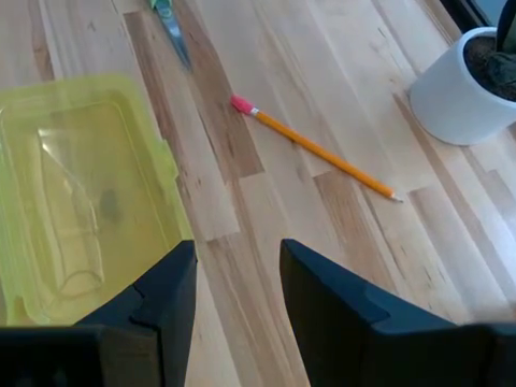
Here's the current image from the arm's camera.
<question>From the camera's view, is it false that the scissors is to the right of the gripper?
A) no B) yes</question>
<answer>B)</answer>
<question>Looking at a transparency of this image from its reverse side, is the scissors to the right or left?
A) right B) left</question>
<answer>A)</answer>
